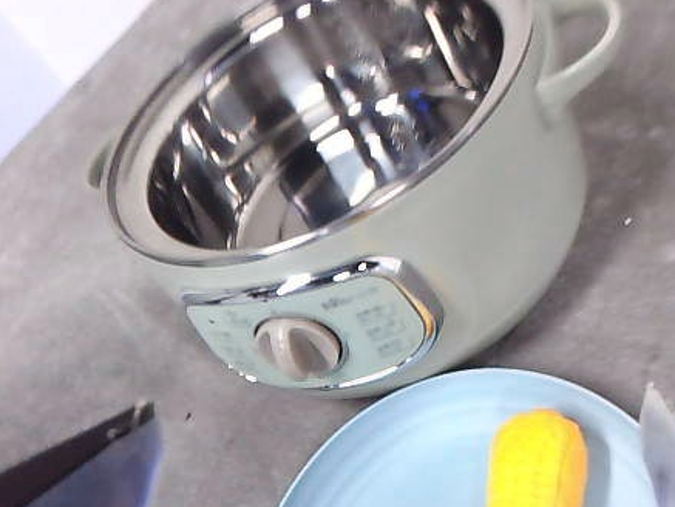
Q1. Which of these two is further from the camera: pixel [513, 8], pixel [229, 68]?
A1. Pixel [229, 68]

Q2. Pixel [623, 436]: more than 17 centimeters from the lens or not?
A2. Yes

Q3. How far into the scene is pixel [247, 291], counting from the camera?
A3. 30.7 centimeters

Q4. Next: pixel [53, 402] or pixel [621, 466], which is closer to the camera?
A4. Pixel [621, 466]

Q5. Could you estimate how far pixel [210, 189] is from the camera?
A5. 44.0 centimeters

Q6. How far apart are pixel [229, 68] and pixel [623, 436] in real space, point to point?
A6. 31.5 centimeters

Q7. Report the point-to-point distance between pixel [513, 8] and pixel [53, 402].
A7. 40.2 centimeters

